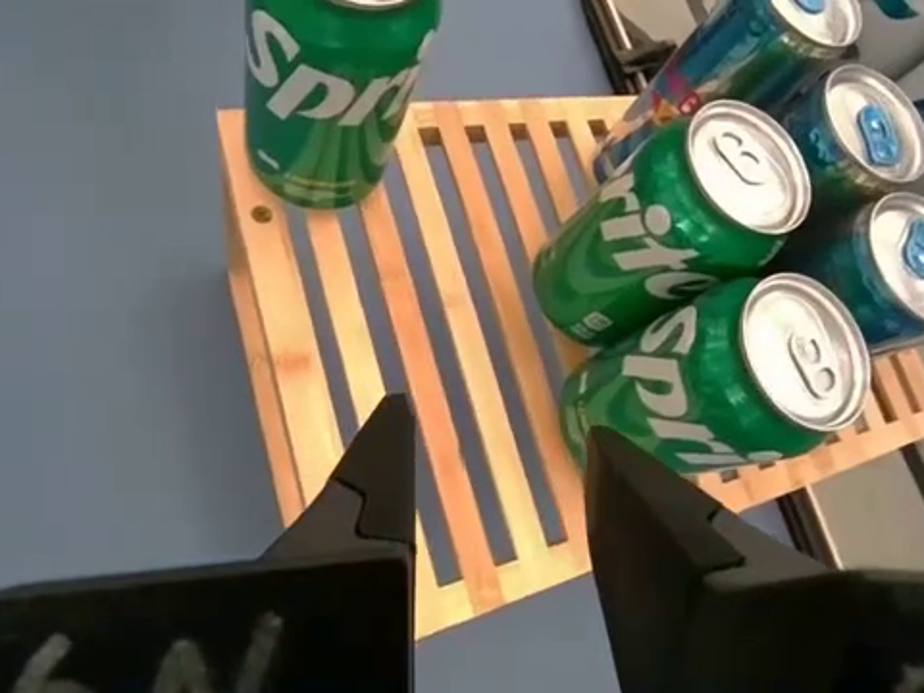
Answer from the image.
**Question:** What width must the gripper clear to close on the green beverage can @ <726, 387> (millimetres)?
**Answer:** A grasp on the green beverage can @ <726, 387> requires a jaw opening of about 57 millimetres.

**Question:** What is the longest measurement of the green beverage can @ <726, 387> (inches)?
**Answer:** In the real world, the longest dimension of the green beverage can @ <726, 387> is about 4.8 inches.

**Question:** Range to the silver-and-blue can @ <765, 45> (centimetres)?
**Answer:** Relative to the camera, the silver-and-blue can @ <765, 45> sits at a depth of 24.6 centimetres.

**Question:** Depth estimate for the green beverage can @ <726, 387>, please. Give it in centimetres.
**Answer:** The distance from the camera to the green beverage can @ <726, 387> is 19.9 centimetres.

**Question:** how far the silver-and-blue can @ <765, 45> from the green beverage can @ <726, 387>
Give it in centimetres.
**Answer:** Taking depth into account, the silver-and-blue can @ <765, 45> and the green beverage can @ <726, 387> are 14.6 centimetres apart.

